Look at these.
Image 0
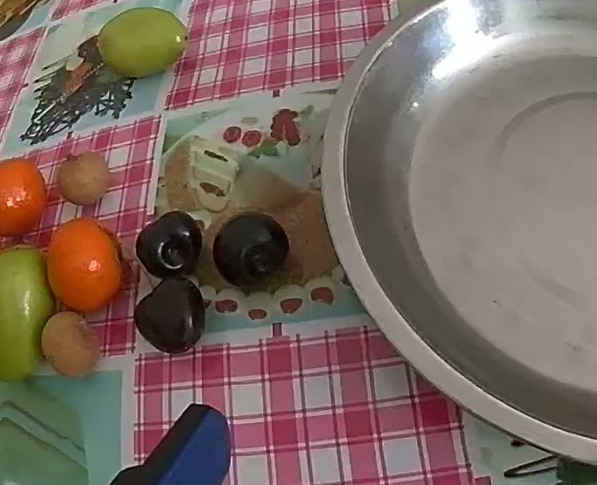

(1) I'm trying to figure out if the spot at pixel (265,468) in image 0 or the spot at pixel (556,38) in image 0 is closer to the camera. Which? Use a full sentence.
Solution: The spot at pixel (265,468) in image 0 is closer to the camera.
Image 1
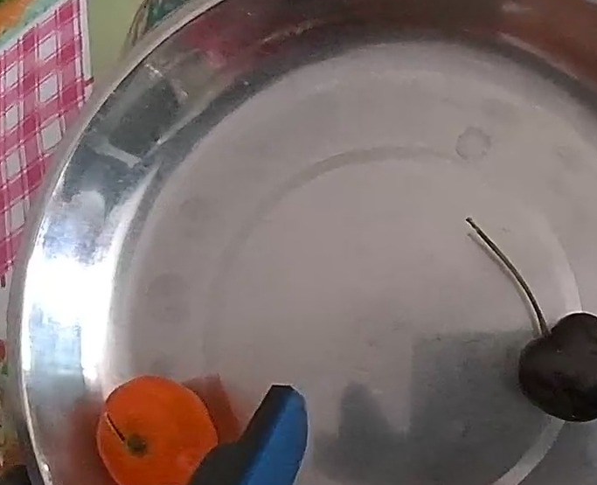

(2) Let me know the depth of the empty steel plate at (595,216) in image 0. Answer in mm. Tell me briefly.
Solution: It's about 192 millimetres away.
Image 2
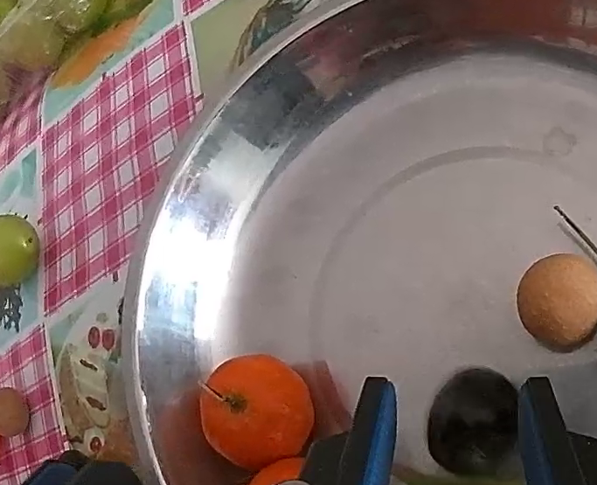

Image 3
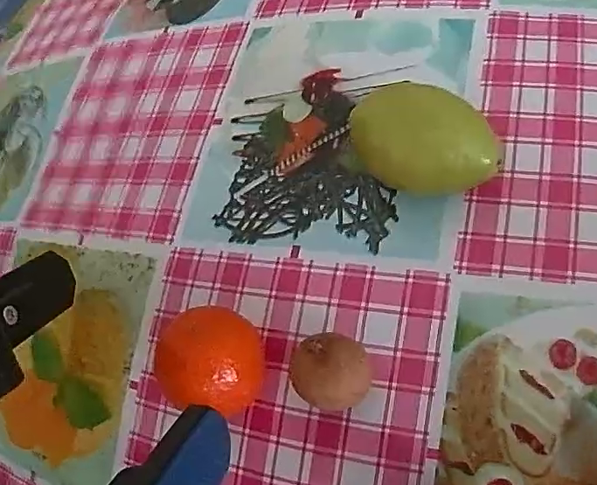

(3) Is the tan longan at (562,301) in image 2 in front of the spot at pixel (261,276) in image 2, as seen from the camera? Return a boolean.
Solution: True
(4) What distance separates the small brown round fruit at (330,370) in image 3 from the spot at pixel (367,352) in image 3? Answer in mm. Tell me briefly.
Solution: Looks like 25 millimetres.
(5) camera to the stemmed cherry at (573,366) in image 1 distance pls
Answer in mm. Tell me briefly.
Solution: 114 millimetres or so.
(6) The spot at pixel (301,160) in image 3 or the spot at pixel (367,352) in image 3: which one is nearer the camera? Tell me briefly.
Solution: The spot at pixel (367,352) in image 3 is closest.
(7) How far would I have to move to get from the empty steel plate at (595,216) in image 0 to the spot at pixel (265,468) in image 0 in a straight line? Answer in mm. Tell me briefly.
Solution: Roughly 161 millimetres in a straight line.
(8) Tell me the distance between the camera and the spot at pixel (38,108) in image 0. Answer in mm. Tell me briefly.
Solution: 308 millimetres, roughly.
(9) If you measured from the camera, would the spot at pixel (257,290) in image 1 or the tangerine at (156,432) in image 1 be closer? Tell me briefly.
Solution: The tangerine at (156,432) in image 1 is closer.
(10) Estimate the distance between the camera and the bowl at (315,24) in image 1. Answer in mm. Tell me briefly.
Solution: Somewhere near 168 millimetres.
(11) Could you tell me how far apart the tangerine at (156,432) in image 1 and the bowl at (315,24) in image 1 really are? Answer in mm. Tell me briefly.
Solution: It comes to 134 millimetres.
